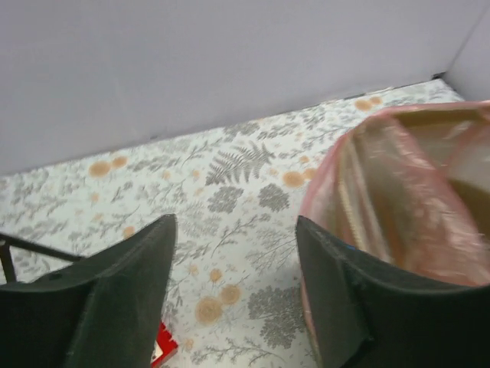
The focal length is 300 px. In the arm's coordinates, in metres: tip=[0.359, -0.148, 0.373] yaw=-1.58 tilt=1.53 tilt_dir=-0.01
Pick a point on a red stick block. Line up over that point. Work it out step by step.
Red stick block: pixel (165, 346)
Spot straight below the gripper: (233, 348)
Offset right in the image ≈ -0.090 m
Offset up in the image ≈ -0.004 m
Image right, in the arm's axes = (cos(yaw), sin(yaw)) = (cos(-1.58), sin(-1.58)) = (-0.009, -1.000)
Image up, in the arm's axes = (-sin(yaw), cos(yaw)) = (1.000, -0.009)
Move = offset right * image right + offset up * image up = -0.090 * (-0.009, -1.000) + (-0.004) * (1.000, -0.009) = (-0.003, 0.090) m
New position = tip + move = (0.359, -0.148) + (-0.003, 0.090) = (0.356, -0.058) m
Distance to move = sqrt((-0.003)^2 + 0.090^2) = 0.090 m
Lined up before the move (within 0.02 m)? 0.090 >= 0.02, so no
